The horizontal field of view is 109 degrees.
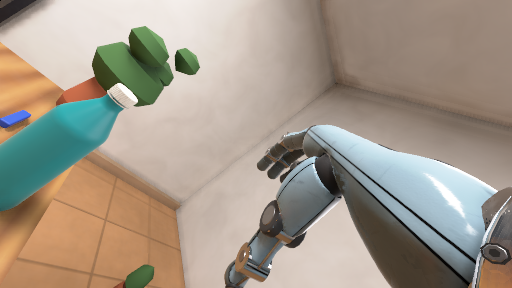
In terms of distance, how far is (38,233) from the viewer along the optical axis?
974 millimetres

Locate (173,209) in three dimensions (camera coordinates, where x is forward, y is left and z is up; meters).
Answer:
(2.249, 1.004, -0.797)

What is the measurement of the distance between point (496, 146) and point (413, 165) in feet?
6.551

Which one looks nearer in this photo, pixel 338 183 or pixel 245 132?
pixel 338 183

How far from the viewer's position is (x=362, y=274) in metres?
1.144

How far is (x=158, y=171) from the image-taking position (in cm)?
201.5

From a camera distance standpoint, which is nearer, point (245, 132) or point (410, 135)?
point (410, 135)

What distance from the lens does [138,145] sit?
1802 millimetres

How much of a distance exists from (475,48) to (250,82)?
168.6cm

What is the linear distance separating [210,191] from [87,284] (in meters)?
1.301

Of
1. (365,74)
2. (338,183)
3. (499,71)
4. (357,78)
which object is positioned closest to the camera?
(338,183)

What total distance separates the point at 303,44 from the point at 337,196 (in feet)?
7.629

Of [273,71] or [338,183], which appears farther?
[273,71]

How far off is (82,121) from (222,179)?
6.953 ft

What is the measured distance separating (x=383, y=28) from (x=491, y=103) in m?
0.947

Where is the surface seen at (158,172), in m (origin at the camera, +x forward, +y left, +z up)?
(2.020, 1.066, -0.312)

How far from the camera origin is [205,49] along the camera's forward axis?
167.3cm

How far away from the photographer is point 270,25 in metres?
1.822

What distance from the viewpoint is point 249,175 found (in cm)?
212.5

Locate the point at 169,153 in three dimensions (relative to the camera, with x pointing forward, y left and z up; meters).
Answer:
(1.975, 0.925, -0.102)

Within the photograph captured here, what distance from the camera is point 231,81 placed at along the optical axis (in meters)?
1.909

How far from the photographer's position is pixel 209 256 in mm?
1686

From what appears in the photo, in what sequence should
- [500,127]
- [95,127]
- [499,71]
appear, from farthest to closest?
[500,127]
[499,71]
[95,127]
